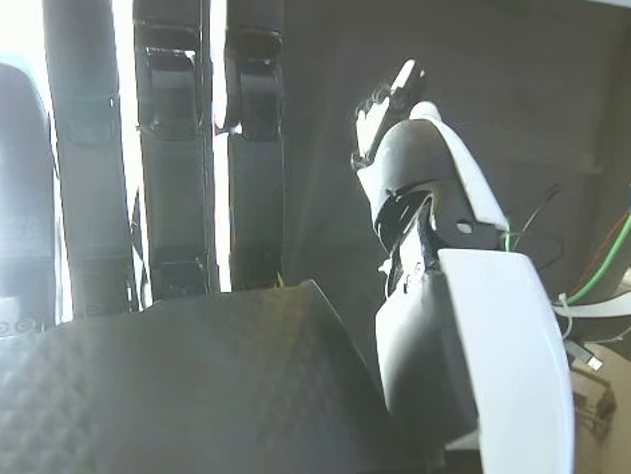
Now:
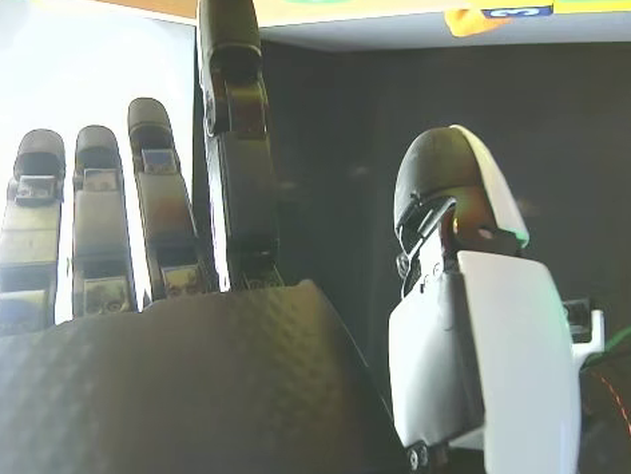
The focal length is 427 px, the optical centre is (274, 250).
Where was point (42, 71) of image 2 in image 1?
out of view
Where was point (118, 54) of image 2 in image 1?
out of view
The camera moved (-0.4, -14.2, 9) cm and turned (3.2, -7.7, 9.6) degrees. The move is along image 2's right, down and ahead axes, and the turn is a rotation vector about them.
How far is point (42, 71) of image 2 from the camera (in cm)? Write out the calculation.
In image 1: out of view, so can't triangulate
Depth by eye ~ 40.1 cm
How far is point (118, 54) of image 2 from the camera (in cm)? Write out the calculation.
In image 1: out of view, so can't triangulate
Depth by eye ~ 44.8 cm
